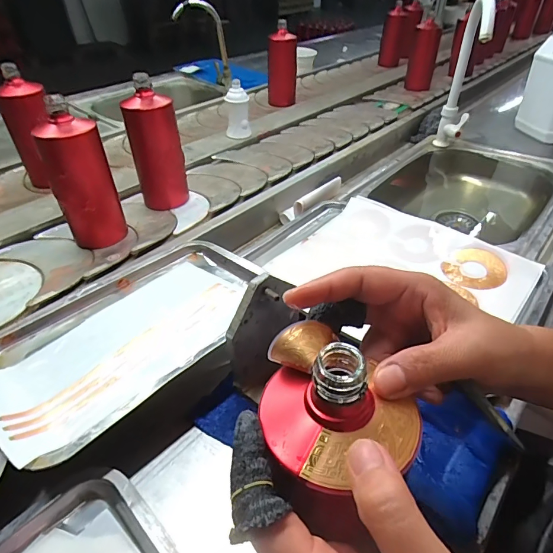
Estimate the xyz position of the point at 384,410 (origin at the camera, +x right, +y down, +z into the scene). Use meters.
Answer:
(0.054, 0.067, 0.197)

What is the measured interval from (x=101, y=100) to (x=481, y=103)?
1.32m

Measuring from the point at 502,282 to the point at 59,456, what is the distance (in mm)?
545

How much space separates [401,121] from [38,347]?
0.95 metres

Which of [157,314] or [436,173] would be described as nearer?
[157,314]

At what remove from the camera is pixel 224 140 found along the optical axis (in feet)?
3.11

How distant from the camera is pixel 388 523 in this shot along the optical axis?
150 mm

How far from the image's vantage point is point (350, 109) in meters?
1.10

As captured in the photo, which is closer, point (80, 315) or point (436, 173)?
point (80, 315)

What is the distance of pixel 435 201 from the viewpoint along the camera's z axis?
2.600ft

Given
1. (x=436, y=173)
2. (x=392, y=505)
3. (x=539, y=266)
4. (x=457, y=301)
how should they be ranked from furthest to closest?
(x=436, y=173) > (x=539, y=266) > (x=457, y=301) > (x=392, y=505)

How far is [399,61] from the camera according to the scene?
5.473 ft

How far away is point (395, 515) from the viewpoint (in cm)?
15.0

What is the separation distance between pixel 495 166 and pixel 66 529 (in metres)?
1.07

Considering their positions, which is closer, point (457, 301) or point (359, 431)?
point (359, 431)

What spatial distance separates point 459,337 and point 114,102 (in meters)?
1.44

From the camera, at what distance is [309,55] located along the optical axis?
5.059ft

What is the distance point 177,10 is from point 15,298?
1.14 metres

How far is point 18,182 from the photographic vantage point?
2.619ft

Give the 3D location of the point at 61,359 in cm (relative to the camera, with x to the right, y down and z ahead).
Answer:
(-22.5, 8.7, 41.1)

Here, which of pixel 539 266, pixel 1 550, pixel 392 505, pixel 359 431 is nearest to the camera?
pixel 392 505

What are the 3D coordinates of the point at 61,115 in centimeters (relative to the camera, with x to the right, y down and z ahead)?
(-28.8, -21.5, 52.4)

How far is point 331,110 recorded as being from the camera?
1091mm
